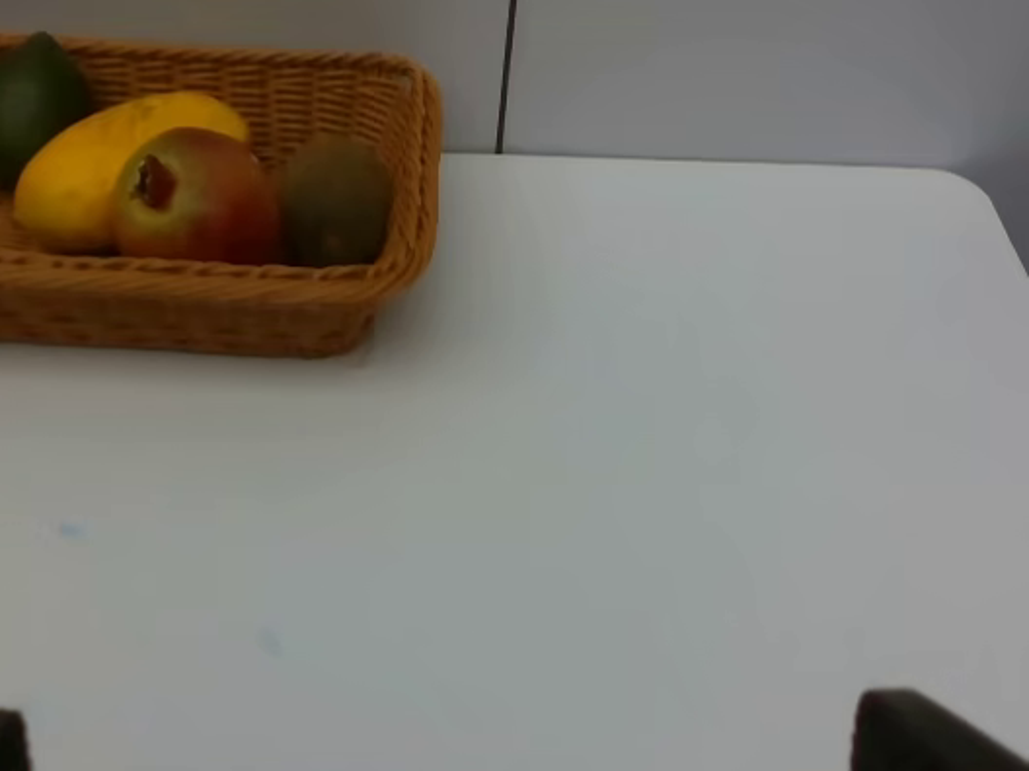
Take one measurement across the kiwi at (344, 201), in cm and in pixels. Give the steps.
True span ≈ 5.2 cm
Endpoints: (281, 201), (390, 201)
Span in pixels = 390 - 281 = 109 px
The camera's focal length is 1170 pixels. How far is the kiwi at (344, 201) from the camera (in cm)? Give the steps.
Depth = focal length × true span / span in pixels = 1170 × 5.2 / 109 = 55.8 cm
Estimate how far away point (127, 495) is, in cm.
49.7
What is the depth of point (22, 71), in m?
0.590
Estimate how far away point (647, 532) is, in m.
0.489
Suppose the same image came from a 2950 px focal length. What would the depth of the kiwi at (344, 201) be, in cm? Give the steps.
Depth = focal length × true span / span in pixels = 2950 × 5.2 / 109 = 140.7 cm
